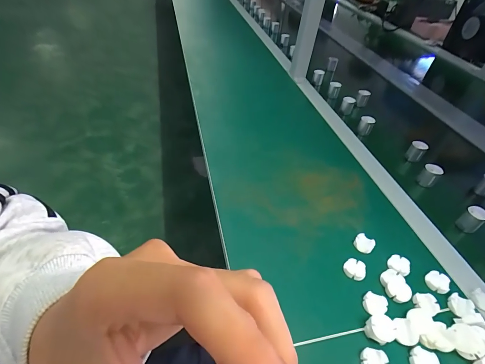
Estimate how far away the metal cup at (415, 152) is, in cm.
59.3
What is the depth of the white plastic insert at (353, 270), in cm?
38.0
